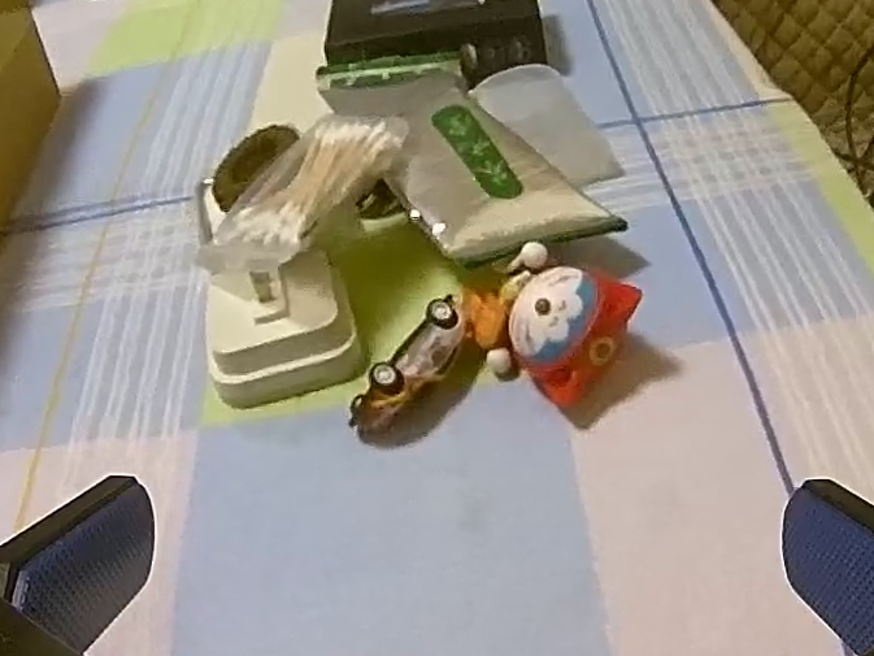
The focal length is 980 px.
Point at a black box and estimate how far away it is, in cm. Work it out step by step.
Position in the image: (438, 11)
Endpoints: (324, 47), (540, 16)
Size in pixels = sqrt((540 - 324)^2 + (47 - 16)^2) = 218 px
True size: about 12.4 cm
Depth = focal length * true size / size in pixels = 980 * 12.4 / 218 = 55.7 cm
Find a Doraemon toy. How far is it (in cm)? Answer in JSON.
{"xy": [570, 322], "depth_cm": 35.1}
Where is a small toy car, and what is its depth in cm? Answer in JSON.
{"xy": [412, 369], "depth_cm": 36.6}
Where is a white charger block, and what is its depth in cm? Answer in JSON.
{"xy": [275, 335], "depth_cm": 38.4}
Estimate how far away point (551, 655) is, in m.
0.292
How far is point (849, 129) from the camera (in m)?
0.964
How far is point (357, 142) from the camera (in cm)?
41.7
